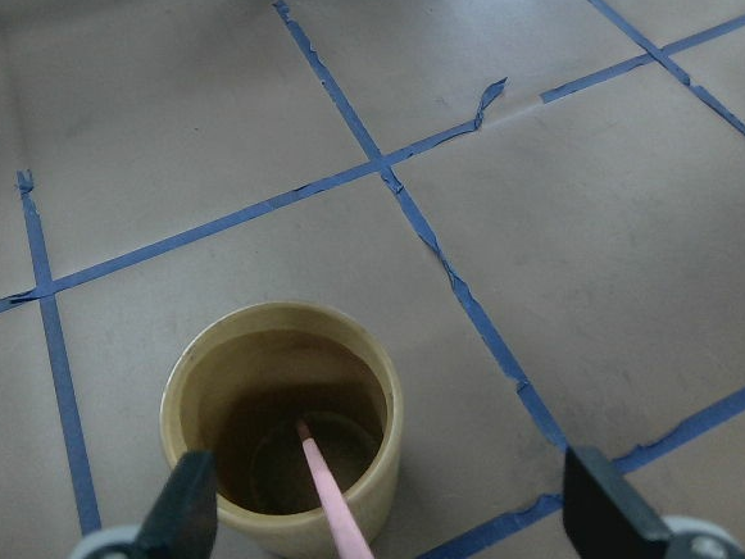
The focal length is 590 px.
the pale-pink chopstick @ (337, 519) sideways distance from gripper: 1.3 cm left
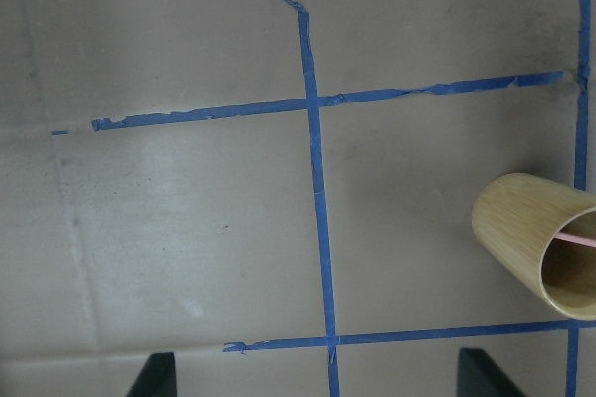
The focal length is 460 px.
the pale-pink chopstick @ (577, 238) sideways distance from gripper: 21.3 cm right
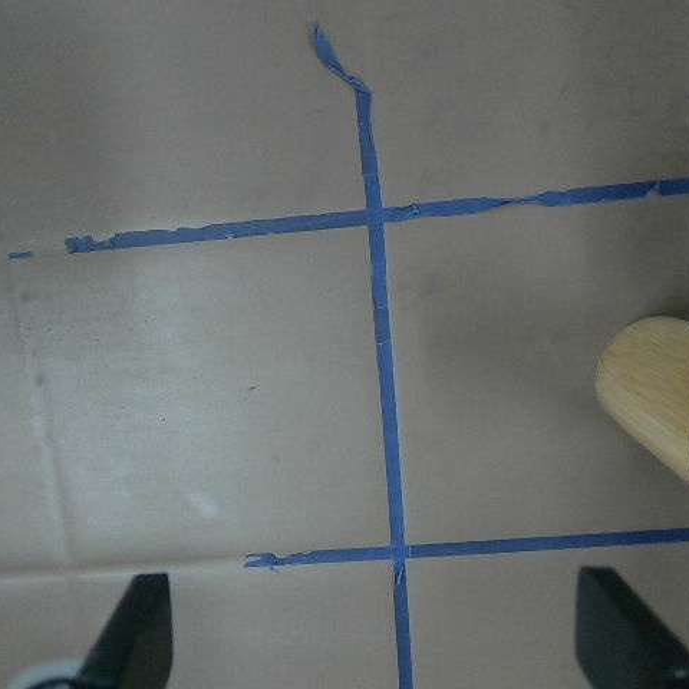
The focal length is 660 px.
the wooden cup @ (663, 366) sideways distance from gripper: 17.9 cm right
